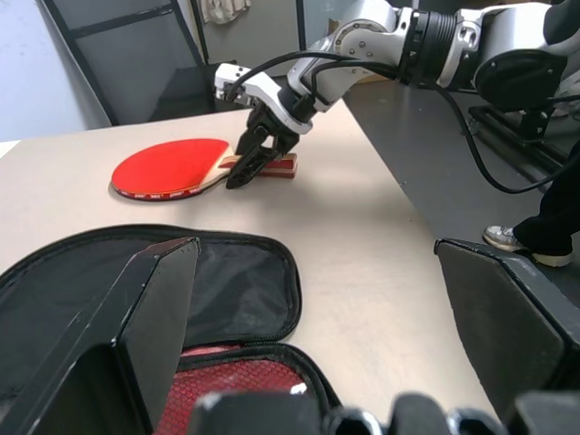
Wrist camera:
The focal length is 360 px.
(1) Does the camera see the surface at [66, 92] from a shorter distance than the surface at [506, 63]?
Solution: nope
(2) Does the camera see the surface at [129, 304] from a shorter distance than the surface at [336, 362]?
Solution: yep
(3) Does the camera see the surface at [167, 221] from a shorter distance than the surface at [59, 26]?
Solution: yep
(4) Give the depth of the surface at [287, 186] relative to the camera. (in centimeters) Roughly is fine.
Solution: roughly 43 cm
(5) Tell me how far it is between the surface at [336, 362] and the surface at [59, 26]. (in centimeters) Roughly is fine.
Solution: roughly 150 cm
